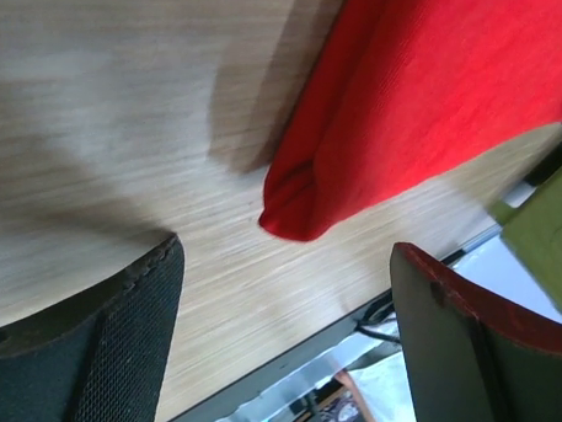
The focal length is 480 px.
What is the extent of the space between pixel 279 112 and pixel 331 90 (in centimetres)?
1.5

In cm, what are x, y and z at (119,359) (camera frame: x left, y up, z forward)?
(3.1, -2.8, 9.4)

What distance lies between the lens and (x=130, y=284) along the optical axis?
0.339ft

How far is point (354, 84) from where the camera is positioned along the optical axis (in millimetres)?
114

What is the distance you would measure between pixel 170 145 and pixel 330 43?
0.045m

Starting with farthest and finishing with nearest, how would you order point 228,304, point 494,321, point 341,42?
point 228,304, point 341,42, point 494,321

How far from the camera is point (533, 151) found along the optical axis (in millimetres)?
413

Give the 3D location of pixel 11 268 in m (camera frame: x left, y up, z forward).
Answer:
(0.062, -0.013, 0.114)

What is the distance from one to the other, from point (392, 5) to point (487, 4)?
0.104ft

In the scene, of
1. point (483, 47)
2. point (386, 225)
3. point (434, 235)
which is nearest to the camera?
point (483, 47)

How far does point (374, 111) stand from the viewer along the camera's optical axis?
118 millimetres

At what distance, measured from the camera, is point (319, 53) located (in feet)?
0.381

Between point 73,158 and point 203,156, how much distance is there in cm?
3.4

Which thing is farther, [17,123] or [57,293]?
[57,293]

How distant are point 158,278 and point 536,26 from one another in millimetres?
135

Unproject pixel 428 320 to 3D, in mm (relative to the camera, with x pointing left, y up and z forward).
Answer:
(-32, -24, 105)

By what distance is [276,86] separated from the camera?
0.117 m

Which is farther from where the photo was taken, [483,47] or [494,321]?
[483,47]

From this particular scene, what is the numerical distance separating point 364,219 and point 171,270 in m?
0.148

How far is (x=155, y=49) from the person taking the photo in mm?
86

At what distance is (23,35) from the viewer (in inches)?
2.77

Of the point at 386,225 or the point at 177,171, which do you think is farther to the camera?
the point at 386,225

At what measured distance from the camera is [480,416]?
79 millimetres
